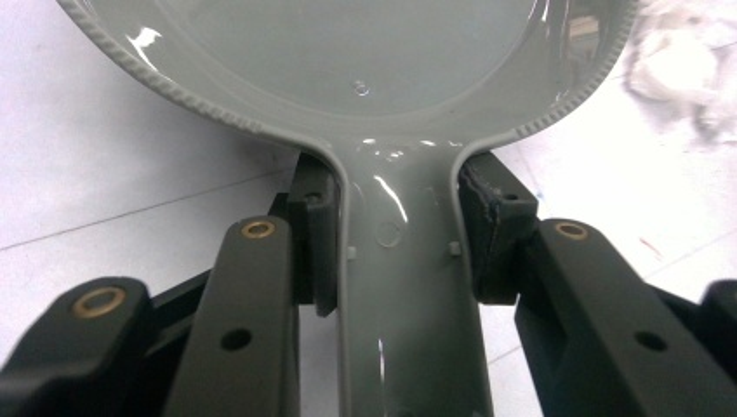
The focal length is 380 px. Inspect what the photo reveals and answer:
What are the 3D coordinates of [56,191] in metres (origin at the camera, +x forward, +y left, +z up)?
(0.118, 0.099, 0.005)

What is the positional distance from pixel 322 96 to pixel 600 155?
0.443 ft

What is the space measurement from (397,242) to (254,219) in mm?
33

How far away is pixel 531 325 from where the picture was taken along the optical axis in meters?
0.078

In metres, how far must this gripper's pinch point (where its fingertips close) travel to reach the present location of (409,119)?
0.023

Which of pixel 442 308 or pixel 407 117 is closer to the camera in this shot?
pixel 442 308

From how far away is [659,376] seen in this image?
0.157ft

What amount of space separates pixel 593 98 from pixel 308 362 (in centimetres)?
17.6

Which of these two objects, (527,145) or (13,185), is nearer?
(13,185)

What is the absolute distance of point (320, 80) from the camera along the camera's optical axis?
0.113 m

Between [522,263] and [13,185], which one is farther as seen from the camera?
[13,185]

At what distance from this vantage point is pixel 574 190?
0.538 feet

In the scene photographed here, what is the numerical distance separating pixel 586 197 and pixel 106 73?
19.5 centimetres

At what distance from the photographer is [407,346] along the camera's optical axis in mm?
83

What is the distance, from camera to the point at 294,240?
0.268 feet

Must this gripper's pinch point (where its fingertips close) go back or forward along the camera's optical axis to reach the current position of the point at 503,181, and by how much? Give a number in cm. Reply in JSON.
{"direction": "back", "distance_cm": 2.0}

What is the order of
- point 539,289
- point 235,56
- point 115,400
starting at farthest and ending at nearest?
1. point 235,56
2. point 539,289
3. point 115,400

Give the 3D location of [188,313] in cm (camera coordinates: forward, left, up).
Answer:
(7.2, 3.5, -2.0)

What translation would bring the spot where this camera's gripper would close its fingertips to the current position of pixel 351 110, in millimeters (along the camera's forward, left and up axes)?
(6, 10, 25)

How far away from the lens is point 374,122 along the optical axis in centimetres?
11.0

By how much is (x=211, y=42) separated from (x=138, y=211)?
5.9 centimetres

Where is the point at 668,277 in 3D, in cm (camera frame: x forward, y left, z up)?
(16.2, -13.0, -3.0)

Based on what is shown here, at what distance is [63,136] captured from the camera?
0.404 feet

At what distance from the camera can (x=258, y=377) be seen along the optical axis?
4.8cm

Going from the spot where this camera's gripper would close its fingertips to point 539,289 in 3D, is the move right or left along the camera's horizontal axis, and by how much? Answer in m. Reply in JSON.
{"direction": "right", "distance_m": 0.029}

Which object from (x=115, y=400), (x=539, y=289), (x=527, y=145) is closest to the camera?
(x=115, y=400)

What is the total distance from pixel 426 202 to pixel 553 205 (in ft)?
0.296
